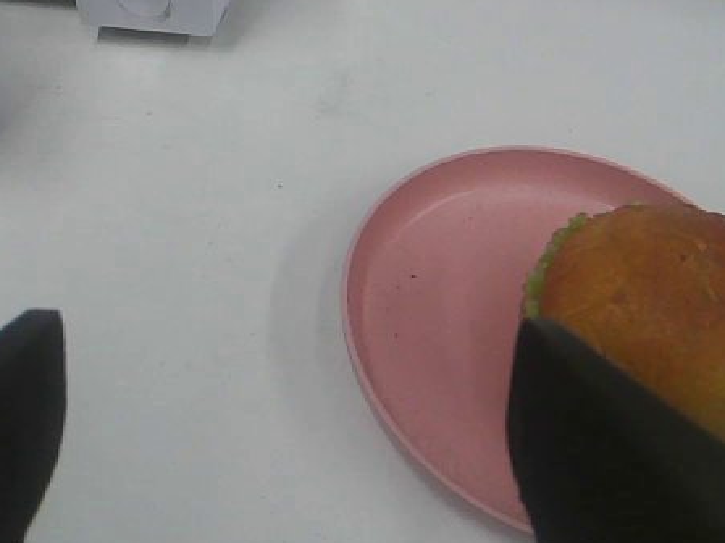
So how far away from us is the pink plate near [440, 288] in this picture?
About 15.6 inches
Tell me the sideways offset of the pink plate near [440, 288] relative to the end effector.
3.0 inches to the right
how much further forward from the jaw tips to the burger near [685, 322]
About 5.4 inches
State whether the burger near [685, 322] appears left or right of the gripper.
Right
